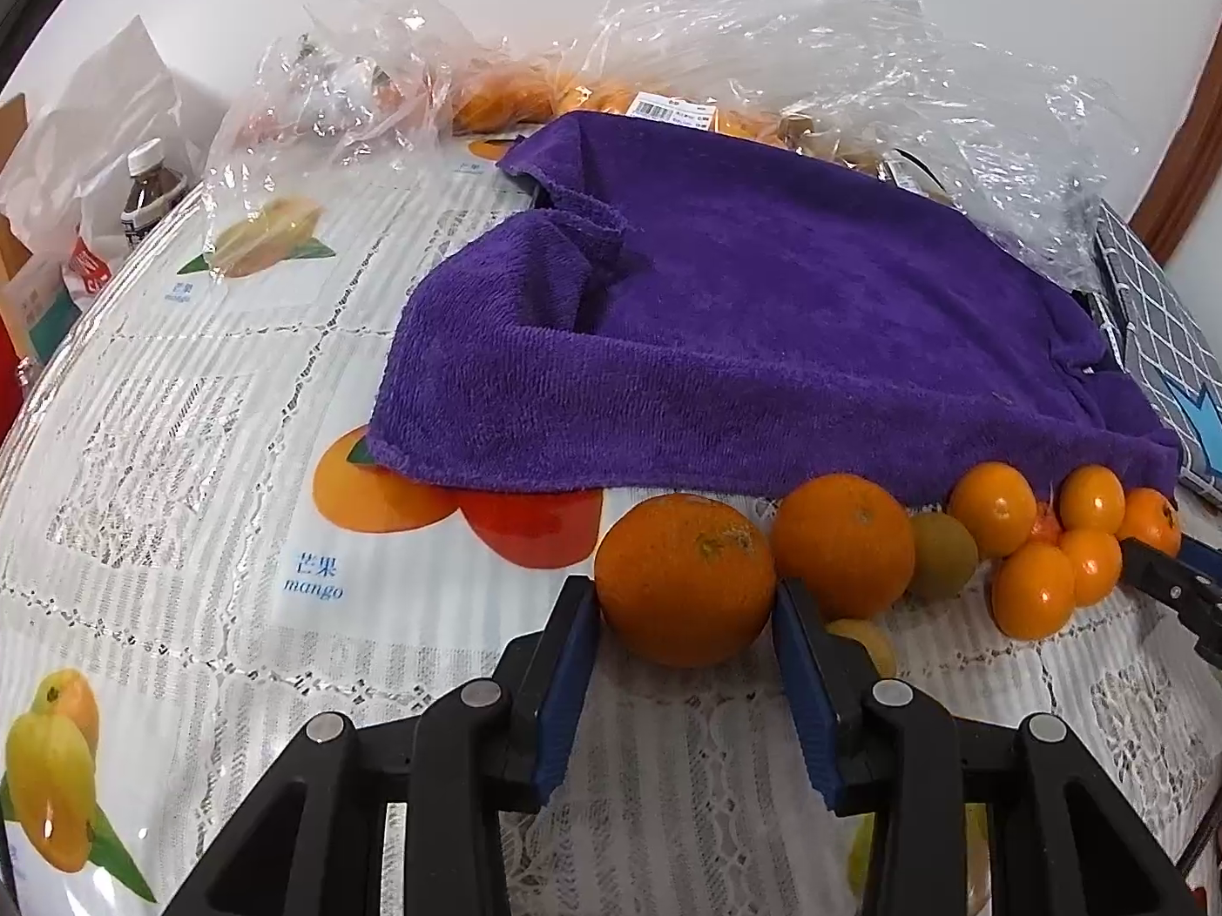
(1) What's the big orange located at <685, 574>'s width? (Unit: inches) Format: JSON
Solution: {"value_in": 1.5}
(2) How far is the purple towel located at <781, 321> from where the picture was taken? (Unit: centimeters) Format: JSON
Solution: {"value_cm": 21.5}
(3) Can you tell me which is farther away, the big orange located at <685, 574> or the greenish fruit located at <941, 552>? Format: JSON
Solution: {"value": "greenish fruit"}
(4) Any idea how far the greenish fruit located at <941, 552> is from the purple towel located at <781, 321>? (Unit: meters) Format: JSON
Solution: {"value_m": 0.117}
